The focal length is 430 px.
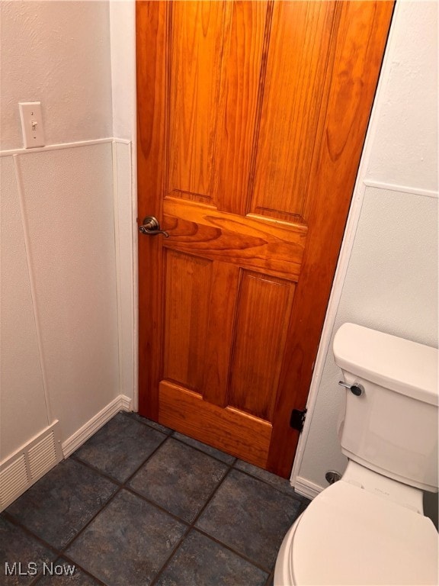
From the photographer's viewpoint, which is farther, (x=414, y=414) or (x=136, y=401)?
(x=136, y=401)

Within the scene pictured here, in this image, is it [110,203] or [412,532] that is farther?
[110,203]

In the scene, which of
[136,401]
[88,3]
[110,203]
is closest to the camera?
[88,3]

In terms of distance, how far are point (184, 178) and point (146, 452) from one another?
109 centimetres

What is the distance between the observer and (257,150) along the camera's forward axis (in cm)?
126

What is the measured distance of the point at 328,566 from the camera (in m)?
0.94

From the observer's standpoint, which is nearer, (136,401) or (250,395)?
(250,395)

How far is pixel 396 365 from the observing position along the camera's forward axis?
1117 mm

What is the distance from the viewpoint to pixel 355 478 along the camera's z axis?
4.02 ft

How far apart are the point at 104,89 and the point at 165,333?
891mm

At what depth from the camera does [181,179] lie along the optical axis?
1.41 metres

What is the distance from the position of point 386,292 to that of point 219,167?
2.06 feet

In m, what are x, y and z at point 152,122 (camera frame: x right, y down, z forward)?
(-0.21, -0.55, 1.37)

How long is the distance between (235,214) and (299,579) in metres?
0.98

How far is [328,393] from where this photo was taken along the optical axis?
4.63ft

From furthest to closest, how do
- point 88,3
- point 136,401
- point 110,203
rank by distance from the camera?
1. point 136,401
2. point 110,203
3. point 88,3

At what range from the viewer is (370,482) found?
3.99ft

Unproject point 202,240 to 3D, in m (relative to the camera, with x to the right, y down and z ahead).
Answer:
(-0.06, -0.18, 1.45)

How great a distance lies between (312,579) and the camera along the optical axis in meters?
0.91

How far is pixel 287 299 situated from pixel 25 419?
0.97 metres

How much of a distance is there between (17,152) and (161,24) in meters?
0.56

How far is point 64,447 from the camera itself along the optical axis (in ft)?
5.42

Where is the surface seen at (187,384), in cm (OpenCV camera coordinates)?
(-13, 38, 174)
